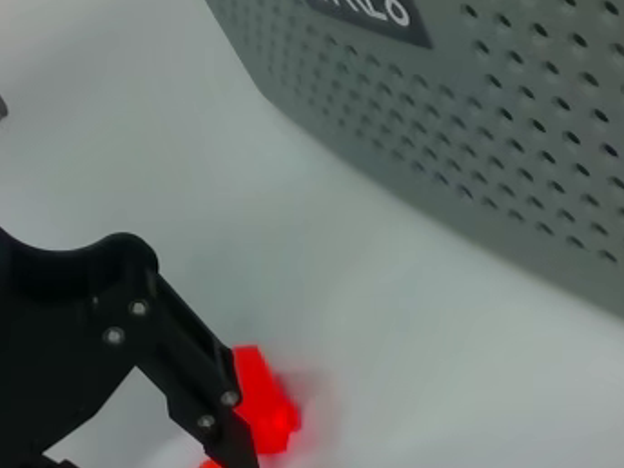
Q1. Give the depth of the point at <321, 432> relative to the camera.
[1] 18 cm
[2] 10 cm
[3] 32 cm
A1. 3

Q2. The point at <162, 198> — depth?
[1] 10 cm
[2] 5 cm
[3] 20 cm
[4] 43 cm
A2. 4

Q3. How much distance separates the camera from the point at <401, 307>?
[1] 130 cm
[2] 67 cm
[3] 254 cm
[4] 34 cm
A3. 4

Q4. What depth would a depth sensor at the camera report for the point at <468, 209>?
[1] 49 cm
[2] 32 cm
A4. 2

Q5. Which one is closer up, the point at <447, 374> or the point at <140, 189>?
[1] the point at <140, 189>
[2] the point at <447, 374>
A5. 2

Q6. Depth of the point at <169, 95> from the viewer?
[1] 27 cm
[2] 48 cm
A6. 2

Q7. What distance is there between the point at <321, 432> and the point at <468, 209>?
[1] 8 cm
[2] 67 cm
[3] 16 cm
[4] 33 cm
A7. 1

Q8. How much is the distance from the point at <140, 189> to the point at <447, 374>?
[1] 18 cm
[2] 12 cm
[3] 25 cm
A8. 1

